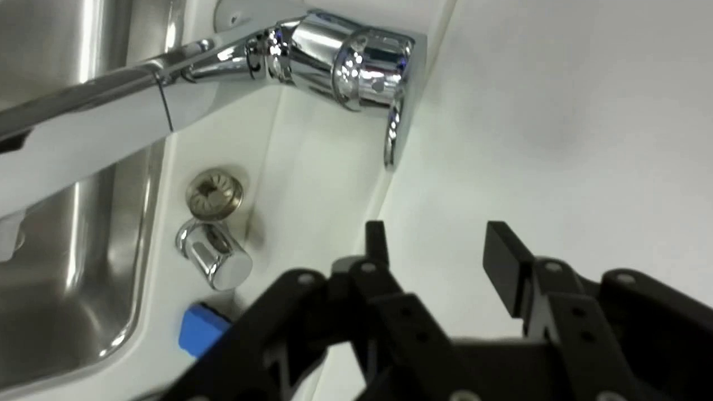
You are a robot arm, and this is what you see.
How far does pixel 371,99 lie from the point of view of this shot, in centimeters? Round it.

About 23 cm.

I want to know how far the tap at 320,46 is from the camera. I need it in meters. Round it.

It's roughly 0.24 m from the lens.

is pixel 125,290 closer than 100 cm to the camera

Yes

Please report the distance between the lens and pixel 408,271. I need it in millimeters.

I'd estimate 321 mm.

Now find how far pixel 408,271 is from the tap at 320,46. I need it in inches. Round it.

Approximately 7 in.

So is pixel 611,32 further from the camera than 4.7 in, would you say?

Yes

